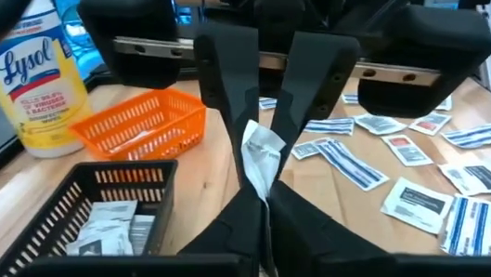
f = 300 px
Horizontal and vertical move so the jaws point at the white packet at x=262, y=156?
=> About 0.0 inches left and 0.5 inches up.
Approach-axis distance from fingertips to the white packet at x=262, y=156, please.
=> I'd say 0.3 inches.
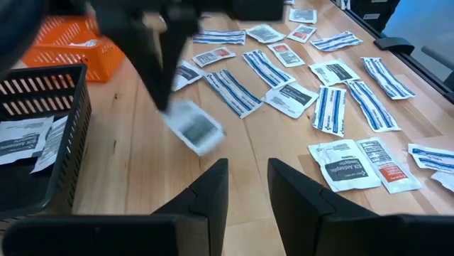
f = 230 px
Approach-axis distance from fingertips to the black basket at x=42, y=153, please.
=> I'd say 3.7 inches.
